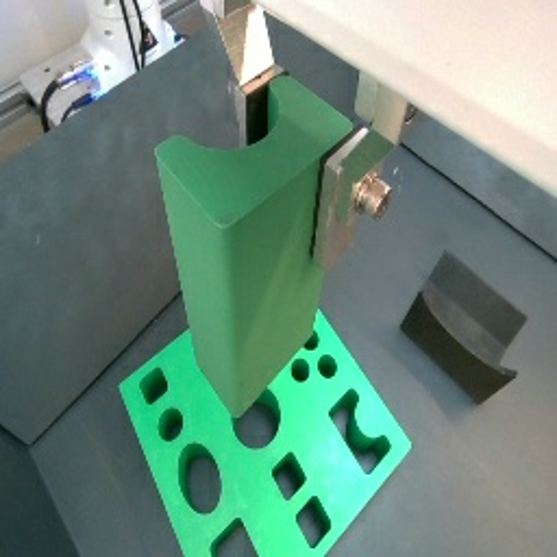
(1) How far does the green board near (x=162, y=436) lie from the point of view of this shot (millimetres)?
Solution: 368 millimetres.
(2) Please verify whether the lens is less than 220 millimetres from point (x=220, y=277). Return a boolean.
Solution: True
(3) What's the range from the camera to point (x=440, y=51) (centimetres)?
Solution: 6.2 centimetres.
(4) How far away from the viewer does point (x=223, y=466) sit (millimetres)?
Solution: 345 millimetres.
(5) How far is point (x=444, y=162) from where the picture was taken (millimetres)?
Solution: 581 millimetres.
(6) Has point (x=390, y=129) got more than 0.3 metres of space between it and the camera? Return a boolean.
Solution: False
